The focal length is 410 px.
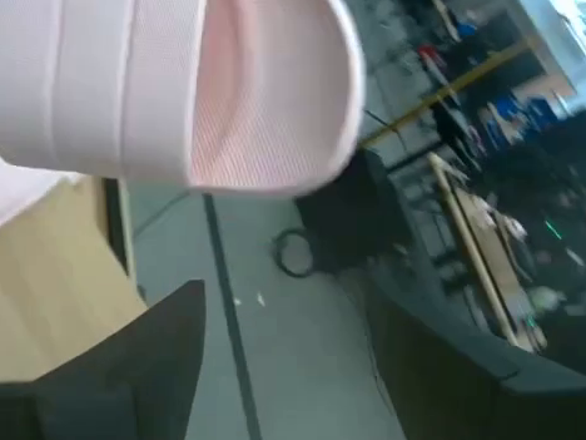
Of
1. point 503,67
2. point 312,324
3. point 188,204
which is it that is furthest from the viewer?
point 503,67

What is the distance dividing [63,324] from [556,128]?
328.7 cm

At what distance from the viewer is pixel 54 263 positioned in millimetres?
373

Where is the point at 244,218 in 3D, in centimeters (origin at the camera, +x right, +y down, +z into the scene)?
(-28.1, -0.7, 230.0)

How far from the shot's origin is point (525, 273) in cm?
277.2

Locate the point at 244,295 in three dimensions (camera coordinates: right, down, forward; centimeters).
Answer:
(-25.2, 38.5, 205.8)

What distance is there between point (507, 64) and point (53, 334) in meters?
3.120

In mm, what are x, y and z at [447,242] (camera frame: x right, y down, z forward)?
(1129, 167, 3109)

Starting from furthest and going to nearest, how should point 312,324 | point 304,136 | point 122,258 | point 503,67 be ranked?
1. point 503,67
2. point 312,324
3. point 122,258
4. point 304,136

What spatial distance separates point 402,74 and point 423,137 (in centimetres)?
86.3

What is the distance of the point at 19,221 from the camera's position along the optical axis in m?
0.362

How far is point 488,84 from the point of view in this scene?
2.841m

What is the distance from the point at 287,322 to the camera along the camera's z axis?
88.20 inches

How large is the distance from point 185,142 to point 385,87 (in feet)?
13.079

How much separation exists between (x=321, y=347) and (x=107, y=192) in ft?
6.546

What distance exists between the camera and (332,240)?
265.1 cm

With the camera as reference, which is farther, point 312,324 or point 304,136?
point 312,324

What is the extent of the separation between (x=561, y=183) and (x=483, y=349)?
3383 mm

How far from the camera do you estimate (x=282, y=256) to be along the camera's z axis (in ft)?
7.905

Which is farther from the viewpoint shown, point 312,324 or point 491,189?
point 491,189

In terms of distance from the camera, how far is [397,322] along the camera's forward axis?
0.294ft

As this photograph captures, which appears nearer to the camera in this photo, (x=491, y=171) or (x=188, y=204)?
(x=188, y=204)

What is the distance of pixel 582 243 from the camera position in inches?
115.41
